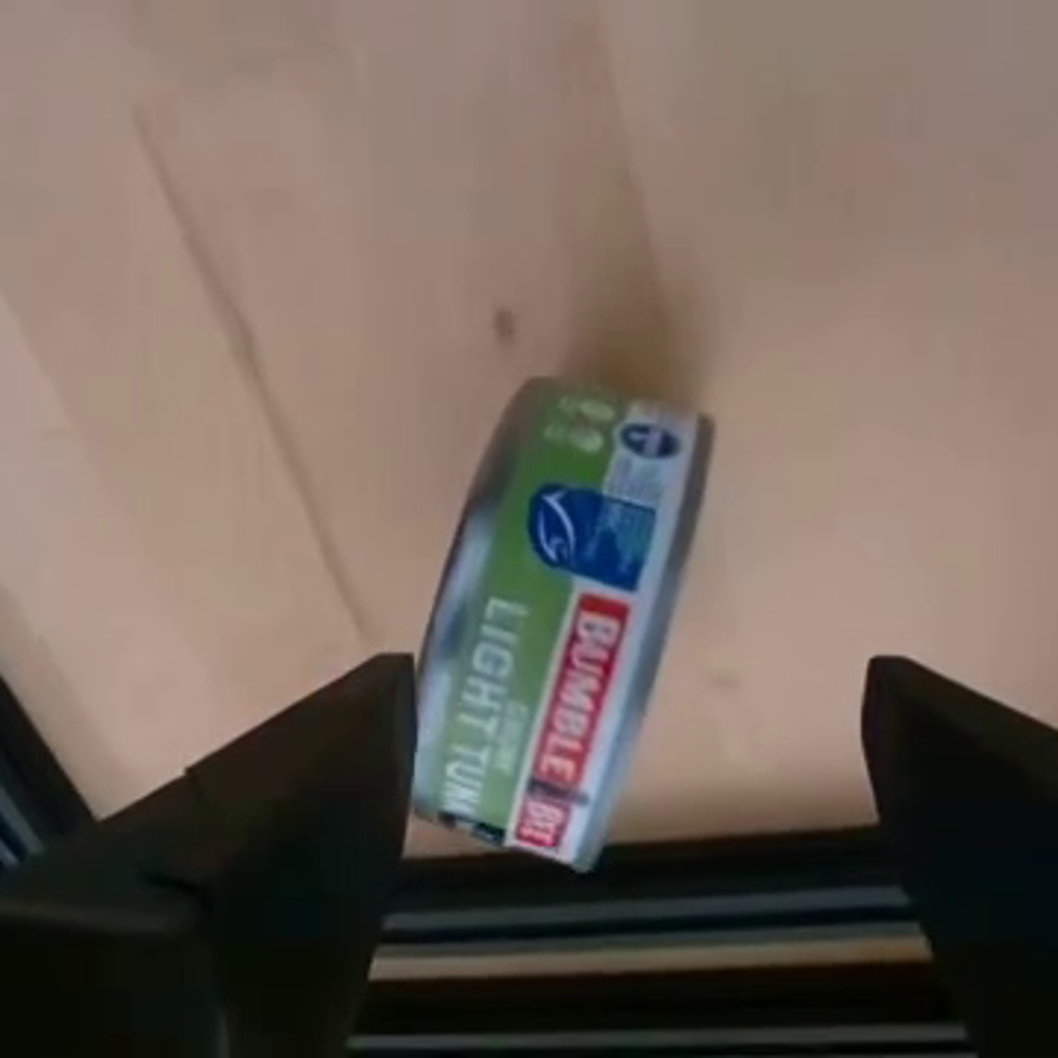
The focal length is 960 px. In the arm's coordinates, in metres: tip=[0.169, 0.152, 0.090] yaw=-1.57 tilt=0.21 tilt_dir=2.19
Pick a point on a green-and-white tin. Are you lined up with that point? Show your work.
Green-and-white tin: at (559, 589)
Spot straight below the gripper: (678, 536)
Gap right in the picture ≈ -0.017 m
Gap up in the picture ≈ -0.005 m
Picture right, in the arm's axes = (cos(yaw), sin(yaw)) = (cos(-1.57), sin(-1.57)) = (0.001, -1.000)
Picture up, in the arm's axes = (-sin(yaw), cos(yaw)) = (1.000, 0.001)
Move = gap right × picture right + gap up × picture up = -0.017 × (0.001, -1.000) + (-0.005) × (1.000, 0.001) = (-0.005, 0.017) m
Goal = tip + move = (0.169, 0.152) + (-0.005, 0.017) = (0.164, 0.169) m
Length of the move = √((-0.005)² + 0.017²) = 0.018 m
Lined up (within 0.02 m)? 0.018 < 0.02, so yes
